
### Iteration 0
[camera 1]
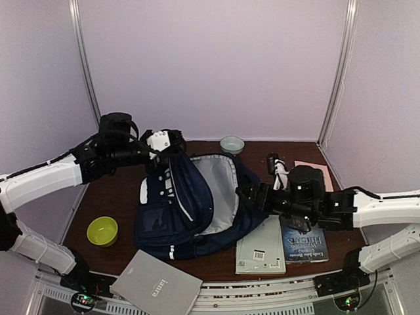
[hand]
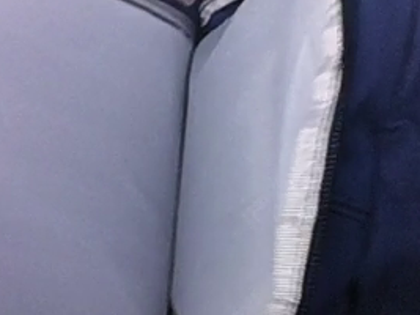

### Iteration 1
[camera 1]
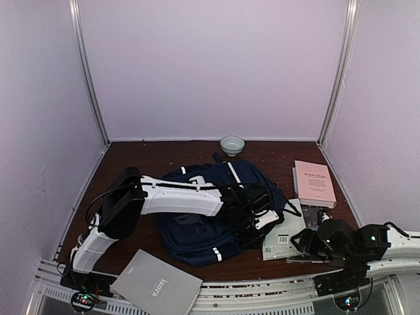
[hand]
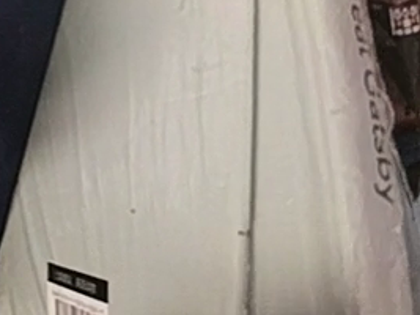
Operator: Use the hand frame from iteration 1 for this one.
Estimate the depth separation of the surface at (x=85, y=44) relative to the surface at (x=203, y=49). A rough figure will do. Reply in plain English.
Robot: I'd say 1 inch.
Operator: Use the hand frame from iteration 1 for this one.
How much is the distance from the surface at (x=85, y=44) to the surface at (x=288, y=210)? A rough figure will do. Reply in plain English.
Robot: Approximately 3 inches.
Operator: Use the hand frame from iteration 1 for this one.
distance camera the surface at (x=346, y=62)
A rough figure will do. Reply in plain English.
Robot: That's 4 inches.
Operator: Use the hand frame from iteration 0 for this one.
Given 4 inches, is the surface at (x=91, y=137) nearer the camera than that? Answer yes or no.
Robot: no
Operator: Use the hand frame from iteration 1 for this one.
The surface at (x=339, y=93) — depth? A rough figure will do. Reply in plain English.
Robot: It's about 3 inches away.
